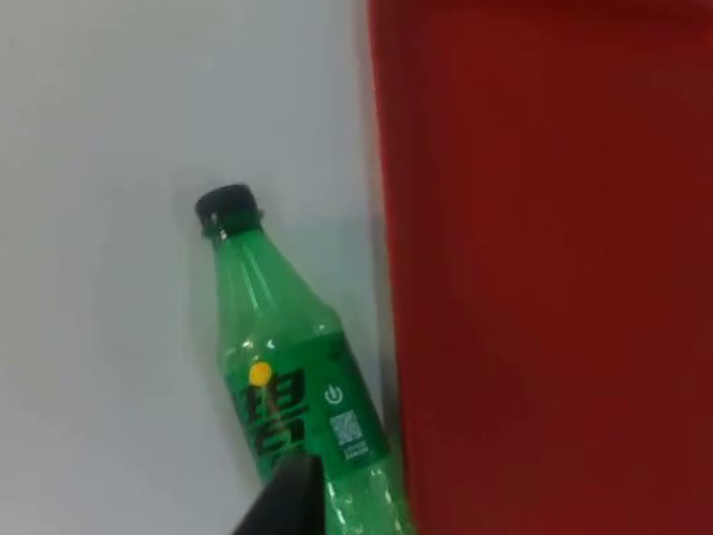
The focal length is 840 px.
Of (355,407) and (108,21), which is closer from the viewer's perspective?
(355,407)

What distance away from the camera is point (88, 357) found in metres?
0.39

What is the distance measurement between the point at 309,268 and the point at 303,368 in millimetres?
86

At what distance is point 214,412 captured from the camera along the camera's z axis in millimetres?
399

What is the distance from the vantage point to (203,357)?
40.5 cm

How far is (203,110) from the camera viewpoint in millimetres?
445

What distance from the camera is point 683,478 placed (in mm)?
453

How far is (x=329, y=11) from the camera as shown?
0.49m

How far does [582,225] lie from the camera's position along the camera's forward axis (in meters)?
0.48

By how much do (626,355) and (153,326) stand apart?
0.26 m

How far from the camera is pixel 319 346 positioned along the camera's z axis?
1.196ft

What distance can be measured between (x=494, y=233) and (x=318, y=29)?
15.3 cm

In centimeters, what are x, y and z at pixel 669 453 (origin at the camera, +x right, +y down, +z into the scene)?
(16.9, 10.0, 45.6)

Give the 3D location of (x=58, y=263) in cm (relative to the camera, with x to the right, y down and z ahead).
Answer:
(-14.2, -0.2, 40.0)

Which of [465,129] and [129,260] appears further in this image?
[465,129]

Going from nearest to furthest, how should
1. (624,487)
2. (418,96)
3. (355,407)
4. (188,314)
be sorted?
(355,407), (188,314), (624,487), (418,96)

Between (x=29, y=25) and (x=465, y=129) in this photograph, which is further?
(x=465, y=129)

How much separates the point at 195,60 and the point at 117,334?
0.15 metres

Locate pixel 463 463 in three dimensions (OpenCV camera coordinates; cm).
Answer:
(5.4, 9.8, 42.1)

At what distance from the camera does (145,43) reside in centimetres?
44.8

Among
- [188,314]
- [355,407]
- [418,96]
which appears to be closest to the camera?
[355,407]

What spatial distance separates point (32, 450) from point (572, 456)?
0.871 ft

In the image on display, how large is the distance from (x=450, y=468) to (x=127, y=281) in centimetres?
18.4
